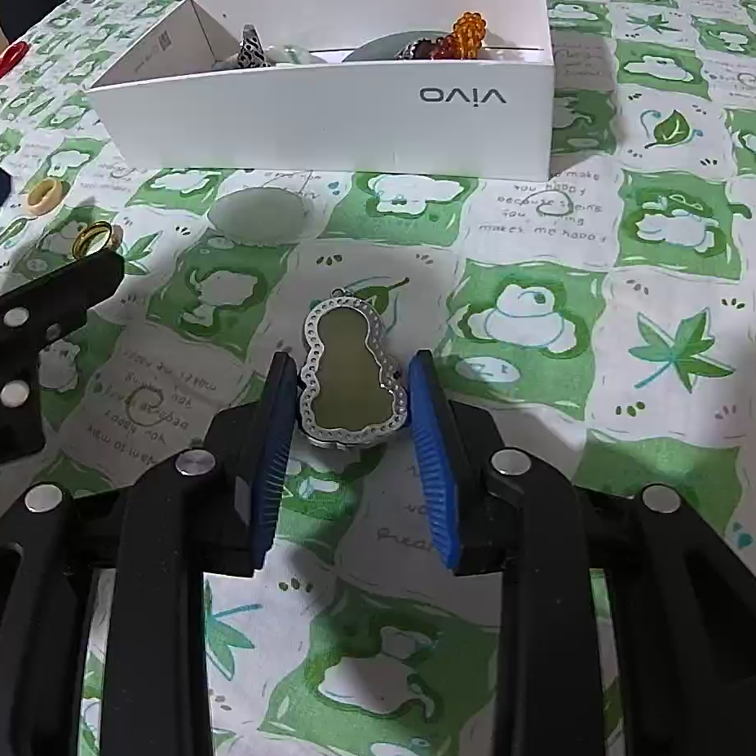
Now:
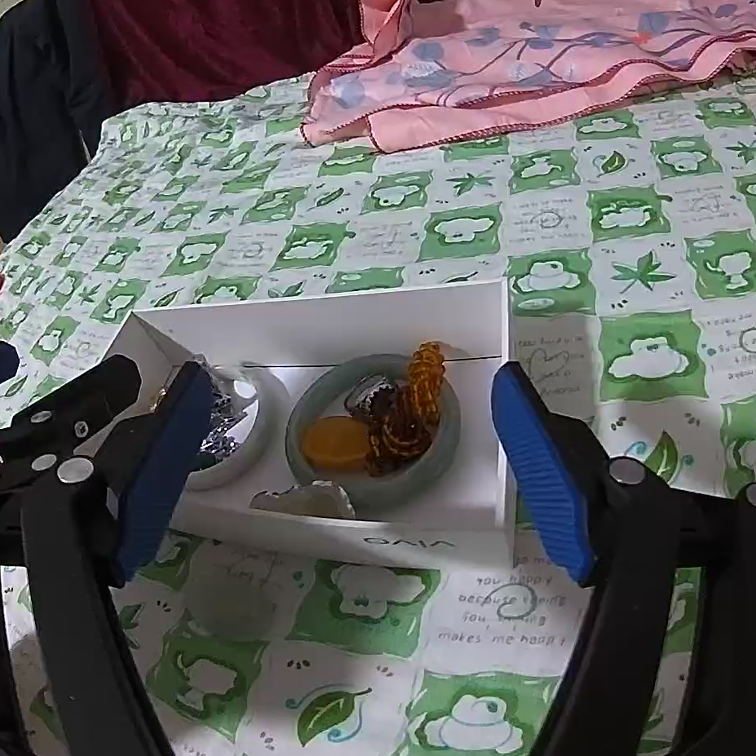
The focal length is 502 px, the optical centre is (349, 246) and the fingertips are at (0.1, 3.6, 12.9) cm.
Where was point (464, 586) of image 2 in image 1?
[502, 191]
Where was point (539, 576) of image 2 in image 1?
[574, 187]
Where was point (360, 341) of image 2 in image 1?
[403, 22]
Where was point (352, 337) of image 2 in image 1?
[395, 14]
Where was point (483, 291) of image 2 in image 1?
out of view
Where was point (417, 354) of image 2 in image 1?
[461, 18]
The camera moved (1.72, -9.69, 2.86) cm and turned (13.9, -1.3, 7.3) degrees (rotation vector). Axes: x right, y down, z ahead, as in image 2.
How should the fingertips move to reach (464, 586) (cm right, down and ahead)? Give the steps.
Match in image 1: (502, 191)
Lens distortion: too large to triangulate
Estimated depth ≈ 13.2 cm
Right of the camera ≈ 3.7 cm
Down from the camera ≈ 11.0 cm
Offset = (right, down, depth) - fingertips = (3.7, 11.0, 13.2) - (0.1, 3.6, 12.9) = (3.6, 7.4, 0.3) cm
Would the fingertips close on that exact spot? no
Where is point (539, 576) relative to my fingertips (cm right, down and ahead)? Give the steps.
Match in image 1: (574, 187)
Lens distortion: too large to triangulate
Estimated depth ≈ 12.5 cm
Right of the camera ≈ 6.0 cm
Down from the camera ≈ 10.5 cm
Offset = (right, down, depth) - fingertips = (6.0, 10.5, 12.5) - (0.1, 3.6, 12.9) = (5.9, 6.9, -0.4) cm
Would the fingertips close on that exact spot? no
